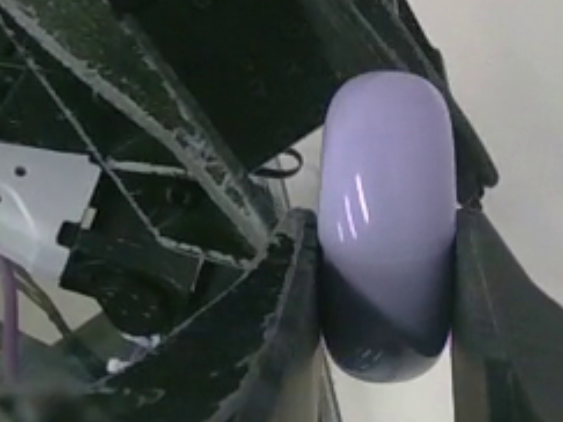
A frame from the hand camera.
the lavender earbud camera distance	0.13 metres.
the lavender earbud grip opening	0.02 metres.
object length the lavender earbud	0.05 metres.
